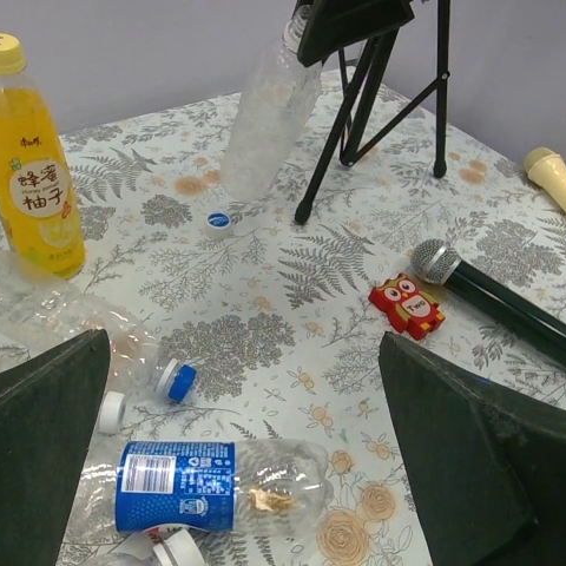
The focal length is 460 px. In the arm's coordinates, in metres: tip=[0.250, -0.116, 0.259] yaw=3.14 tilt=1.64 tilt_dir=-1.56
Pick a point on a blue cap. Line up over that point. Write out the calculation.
Blue cap: at (183, 382)
Where the gripper would land: (206, 531)
Error right in the picture ≈ -0.025 m
Error up in the picture ≈ 0.113 m
Picture right, in the arm's axes = (cos(yaw), sin(yaw)) = (cos(3.14), sin(3.14)) = (-1.000, 0.002)
Picture up, in the arm's axes = (-sin(yaw), cos(yaw)) = (-0.002, -1.000)
Move = error right × picture right + error up × picture up = -0.025 × (-1.000, 0.002) + 0.113 × (-0.002, -1.000) = (0.025, -0.113) m
New position = tip + move = (0.250, -0.116) + (0.025, -0.113) = (0.275, -0.229) m
Distance to move = √(0.025² + (-0.113)²) = 0.116 m
Lined up before the move (within 0.02 m)? 0.116 ≥ 0.02, so no
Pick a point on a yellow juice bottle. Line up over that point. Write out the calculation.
Yellow juice bottle: at (28, 171)
Where the gripper would land: (206, 531)
Error right in the picture ≈ -0.163 m
Error up in the picture ≈ 0.228 m
Picture right, in the arm's axes = (cos(yaw), sin(yaw)) = (cos(3.14), sin(3.14)) = (-1.000, 0.002)
Picture up, in the arm's axes = (-sin(yaw), cos(yaw)) = (-0.002, -1.000)
Move = error right × picture right + error up × picture up = -0.163 × (-1.000, 0.002) + 0.228 × (-0.002, -1.000) = (0.163, -0.228) m
New position = tip + move = (0.250, -0.116) + (0.163, -0.228) = (0.413, -0.344) m
Distance to move = √(0.163² + (-0.228)²) = 0.280 m
Lined up before the move (within 0.02 m)? 0.280 ≥ 0.02, so no
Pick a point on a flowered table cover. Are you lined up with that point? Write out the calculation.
Flowered table cover: at (264, 305)
Where the gripper would land: (206, 531)
Error right in the picture ≈ 0.047 m
Error up in the picture ≈ 0.225 m
Picture right, in the arm's axes = (cos(yaw), sin(yaw)) = (cos(3.14), sin(3.14)) = (-1.000, 0.002)
Picture up, in the arm's axes = (-sin(yaw), cos(yaw)) = (-0.002, -1.000)
Move = error right × picture right + error up × picture up = 0.047 × (-1.000, 0.002) + 0.225 × (-0.002, -1.000) = (-0.047, -0.225) m
New position = tip + move = (0.250, -0.116) + (-0.047, -0.225) = (0.203, -0.341) m
Distance to move = √((-0.047)² + (-0.225)²) = 0.230 m
Lined up (within 0.02 m)? 0.230 ≥ 0.02, so no
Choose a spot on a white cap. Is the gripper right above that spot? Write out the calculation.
White cap: at (112, 407)
Where the gripper would land: (206, 531)
Error right in the picture ≈ -0.074 m
Error up in the picture ≈ 0.078 m
Picture right, in the arm's axes = (cos(yaw), sin(yaw)) = (cos(3.14), sin(3.14)) = (-1.000, 0.002)
Picture up, in the arm's axes = (-sin(yaw), cos(yaw)) = (-0.002, -1.000)
Move = error right × picture right + error up × picture up = -0.074 × (-1.000, 0.002) + 0.078 × (-0.002, -1.000) = (0.074, -0.078) m
New position = tip + move = (0.250, -0.116) + (0.074, -0.078) = (0.324, -0.194) m
Distance to move = √(0.074² + (-0.078)²) = 0.108 m
Lined up (within 0.02 m)? 0.108 ≥ 0.02, so no
